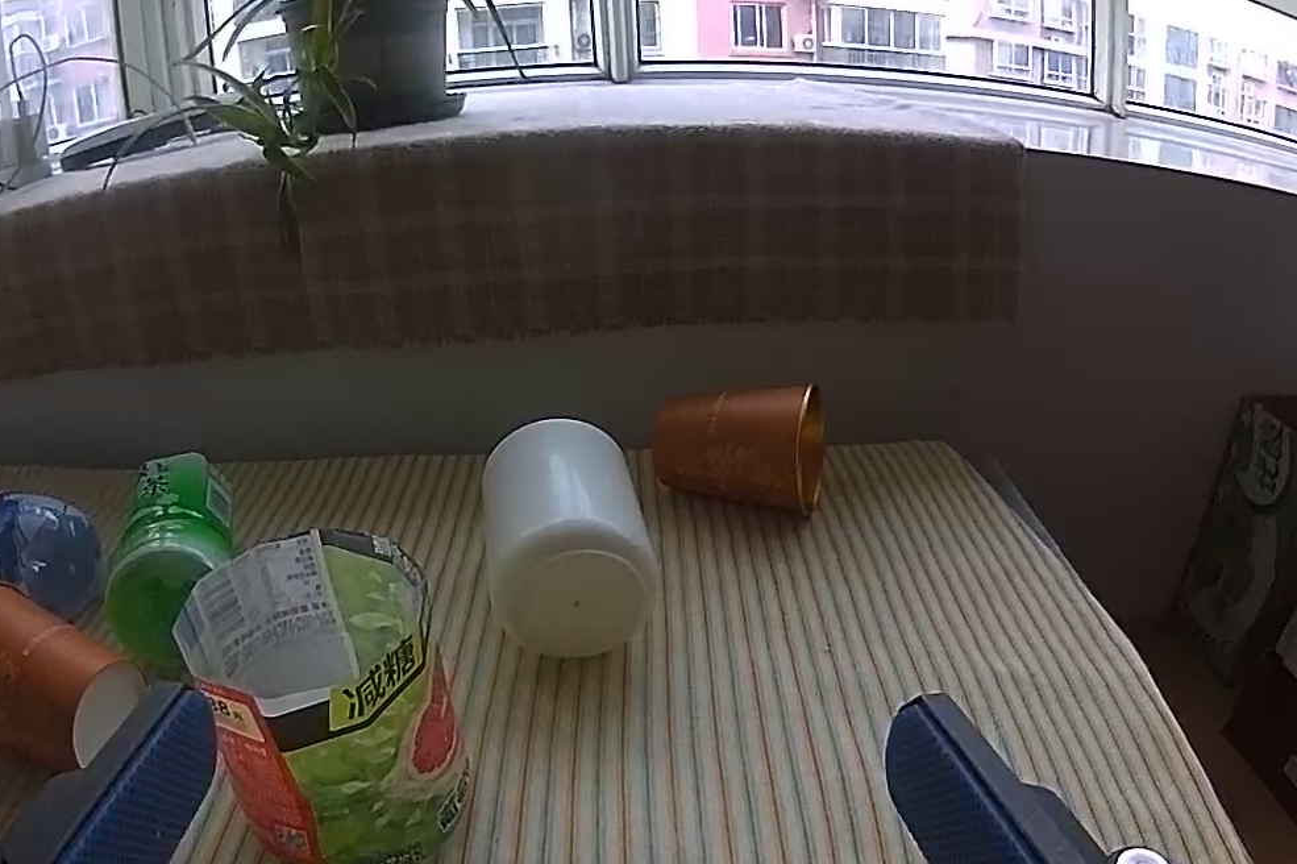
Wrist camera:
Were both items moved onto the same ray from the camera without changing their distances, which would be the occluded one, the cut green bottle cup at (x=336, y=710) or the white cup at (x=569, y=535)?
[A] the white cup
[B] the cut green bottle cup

A

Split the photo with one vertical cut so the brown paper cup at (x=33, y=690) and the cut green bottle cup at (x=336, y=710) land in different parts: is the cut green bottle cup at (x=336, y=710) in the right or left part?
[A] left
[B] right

B

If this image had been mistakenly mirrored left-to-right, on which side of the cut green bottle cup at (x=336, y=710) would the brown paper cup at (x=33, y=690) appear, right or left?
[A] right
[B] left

A

